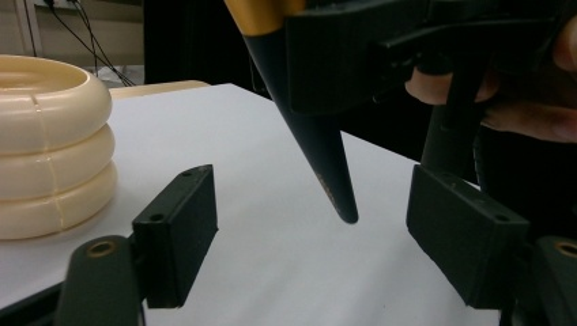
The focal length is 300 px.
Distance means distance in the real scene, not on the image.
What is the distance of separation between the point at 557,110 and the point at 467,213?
43 millimetres

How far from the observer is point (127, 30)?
154.5 centimetres

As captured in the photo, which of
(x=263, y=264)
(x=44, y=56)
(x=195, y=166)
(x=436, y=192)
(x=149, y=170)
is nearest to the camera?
(x=436, y=192)

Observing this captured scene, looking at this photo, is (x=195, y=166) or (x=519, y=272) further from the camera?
(x=195, y=166)

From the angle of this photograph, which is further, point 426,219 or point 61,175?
point 61,175

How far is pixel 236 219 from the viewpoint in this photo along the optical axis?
261mm

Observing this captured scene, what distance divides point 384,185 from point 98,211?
0.307 meters

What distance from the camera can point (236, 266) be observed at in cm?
21.7

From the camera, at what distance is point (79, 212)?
0.206 metres

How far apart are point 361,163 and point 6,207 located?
1.191 ft

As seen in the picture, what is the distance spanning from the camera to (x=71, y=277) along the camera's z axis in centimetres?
7.3

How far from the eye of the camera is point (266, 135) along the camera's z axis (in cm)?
43.1

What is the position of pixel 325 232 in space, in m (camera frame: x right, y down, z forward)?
(0.034, 0.064, 0.272)

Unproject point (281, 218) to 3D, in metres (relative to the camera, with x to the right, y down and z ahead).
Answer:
(-0.007, 0.051, 0.277)

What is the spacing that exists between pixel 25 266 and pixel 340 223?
0.239 m

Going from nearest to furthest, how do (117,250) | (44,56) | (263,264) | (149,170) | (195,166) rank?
(117,250) < (263,264) < (149,170) < (195,166) < (44,56)

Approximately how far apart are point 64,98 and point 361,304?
0.772 feet

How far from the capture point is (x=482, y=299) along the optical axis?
92 mm

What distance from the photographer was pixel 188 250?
0.335 feet

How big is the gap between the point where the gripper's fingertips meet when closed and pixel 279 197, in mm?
193

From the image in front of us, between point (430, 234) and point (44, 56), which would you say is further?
point (44, 56)

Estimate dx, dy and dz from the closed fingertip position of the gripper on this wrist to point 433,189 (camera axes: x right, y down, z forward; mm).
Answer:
(47, 3, 0)

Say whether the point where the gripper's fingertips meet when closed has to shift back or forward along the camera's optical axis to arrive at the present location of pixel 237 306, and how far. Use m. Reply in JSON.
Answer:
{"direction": "forward", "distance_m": 0.077}

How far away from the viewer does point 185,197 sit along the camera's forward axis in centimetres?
10.1

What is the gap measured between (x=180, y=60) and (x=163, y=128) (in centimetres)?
109.7

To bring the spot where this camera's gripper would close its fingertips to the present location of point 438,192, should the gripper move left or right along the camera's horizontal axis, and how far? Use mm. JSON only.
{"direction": "right", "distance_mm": 47}

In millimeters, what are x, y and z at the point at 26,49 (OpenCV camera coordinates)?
(-1158, -504, 1297)
